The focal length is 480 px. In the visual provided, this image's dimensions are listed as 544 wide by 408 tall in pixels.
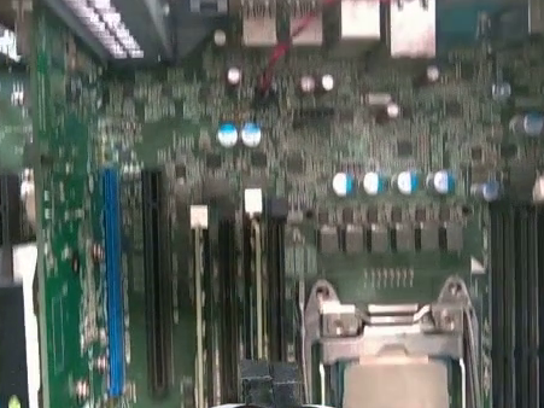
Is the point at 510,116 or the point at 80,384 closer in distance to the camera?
the point at 80,384

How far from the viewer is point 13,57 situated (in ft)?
0.581

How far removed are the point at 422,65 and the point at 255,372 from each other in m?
0.130

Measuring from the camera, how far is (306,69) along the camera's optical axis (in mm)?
197

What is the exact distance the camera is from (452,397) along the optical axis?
0.204 metres

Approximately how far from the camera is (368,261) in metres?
0.203

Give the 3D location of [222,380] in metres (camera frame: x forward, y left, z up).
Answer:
(0.197, 0.021, -0.073)

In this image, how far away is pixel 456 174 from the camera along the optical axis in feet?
0.675

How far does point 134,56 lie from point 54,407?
0.124 m

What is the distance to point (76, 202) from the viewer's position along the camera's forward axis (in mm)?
149

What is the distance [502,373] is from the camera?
0.206 metres

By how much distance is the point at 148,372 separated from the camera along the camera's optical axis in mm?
194

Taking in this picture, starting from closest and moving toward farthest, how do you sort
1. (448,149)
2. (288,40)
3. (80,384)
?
(80,384)
(288,40)
(448,149)

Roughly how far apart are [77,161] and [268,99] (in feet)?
0.268

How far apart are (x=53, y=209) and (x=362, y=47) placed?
0.126m

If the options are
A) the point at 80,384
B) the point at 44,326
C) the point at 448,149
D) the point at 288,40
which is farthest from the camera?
the point at 448,149

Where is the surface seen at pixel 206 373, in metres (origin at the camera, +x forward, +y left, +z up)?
(0.197, 0.027, -0.070)

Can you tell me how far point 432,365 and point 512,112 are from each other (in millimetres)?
111

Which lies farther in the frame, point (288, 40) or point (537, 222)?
point (537, 222)

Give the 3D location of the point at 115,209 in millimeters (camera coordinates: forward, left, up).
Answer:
(190, 64, -2)

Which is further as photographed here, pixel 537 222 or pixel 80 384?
pixel 537 222

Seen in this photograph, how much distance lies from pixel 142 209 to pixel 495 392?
167mm

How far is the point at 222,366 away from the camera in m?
0.197
